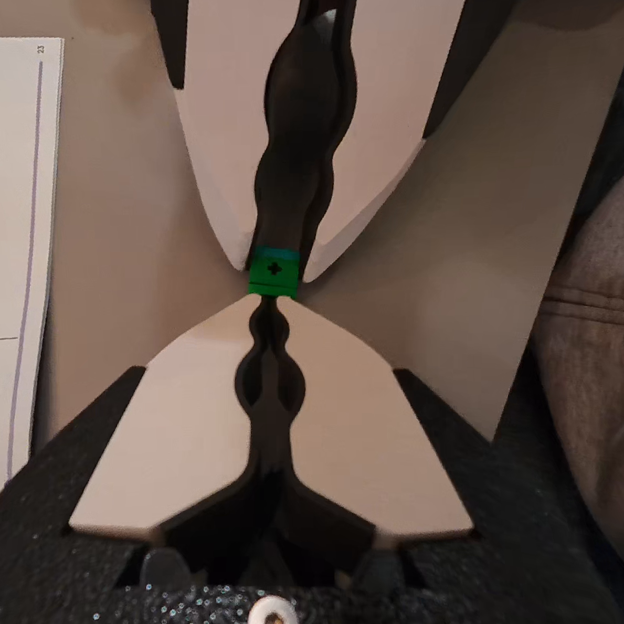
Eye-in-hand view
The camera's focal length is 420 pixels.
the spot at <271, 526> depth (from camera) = 12.9 centimetres
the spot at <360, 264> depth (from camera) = 16.0 centimetres
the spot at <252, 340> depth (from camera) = 10.3 centimetres
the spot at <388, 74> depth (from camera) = 11.5 centimetres
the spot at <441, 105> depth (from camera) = 12.0 centimetres
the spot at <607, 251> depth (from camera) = 25.2 centimetres
